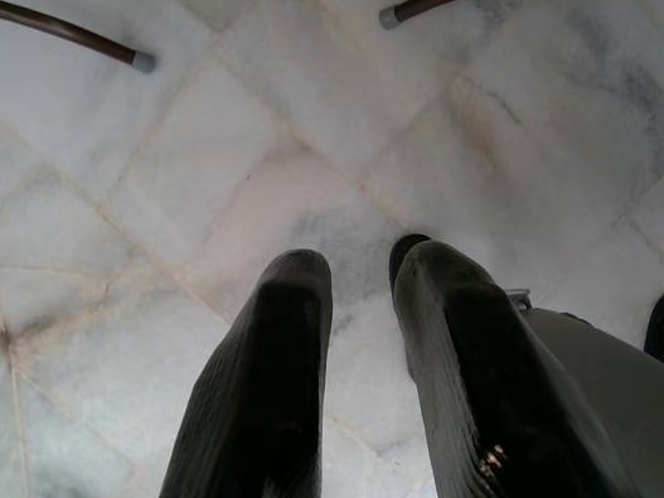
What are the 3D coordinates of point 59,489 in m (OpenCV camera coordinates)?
(-0.369, 0.326, 0.692)

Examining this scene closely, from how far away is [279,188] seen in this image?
664 millimetres

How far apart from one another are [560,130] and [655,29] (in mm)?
176

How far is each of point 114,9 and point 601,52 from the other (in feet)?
2.114

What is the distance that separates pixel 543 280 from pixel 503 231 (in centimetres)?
8.2

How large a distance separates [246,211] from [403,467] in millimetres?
389

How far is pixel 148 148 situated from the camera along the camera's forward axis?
2.208ft

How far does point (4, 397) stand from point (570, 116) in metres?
0.843

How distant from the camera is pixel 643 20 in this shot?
63.5cm

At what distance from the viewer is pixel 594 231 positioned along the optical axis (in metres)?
0.641

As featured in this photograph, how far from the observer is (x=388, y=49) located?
0.651 m

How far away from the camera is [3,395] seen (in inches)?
27.41

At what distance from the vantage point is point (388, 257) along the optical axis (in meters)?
0.662

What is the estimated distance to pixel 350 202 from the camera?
66.0cm

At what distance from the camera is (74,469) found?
2.266 ft

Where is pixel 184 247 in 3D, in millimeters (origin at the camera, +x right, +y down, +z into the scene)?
(-197, -2, 676)

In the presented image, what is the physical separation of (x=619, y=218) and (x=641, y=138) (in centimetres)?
10.7

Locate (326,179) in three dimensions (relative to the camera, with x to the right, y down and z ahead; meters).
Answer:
(-0.007, -0.091, 0.659)
